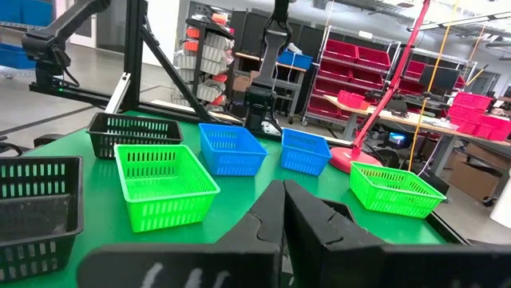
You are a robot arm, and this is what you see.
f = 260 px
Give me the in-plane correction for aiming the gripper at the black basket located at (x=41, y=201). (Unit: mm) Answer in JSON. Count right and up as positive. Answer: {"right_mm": -277, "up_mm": -120}
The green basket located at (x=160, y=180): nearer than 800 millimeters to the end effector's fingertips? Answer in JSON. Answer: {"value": true}
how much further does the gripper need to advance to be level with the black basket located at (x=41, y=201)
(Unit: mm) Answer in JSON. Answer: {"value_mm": 176}
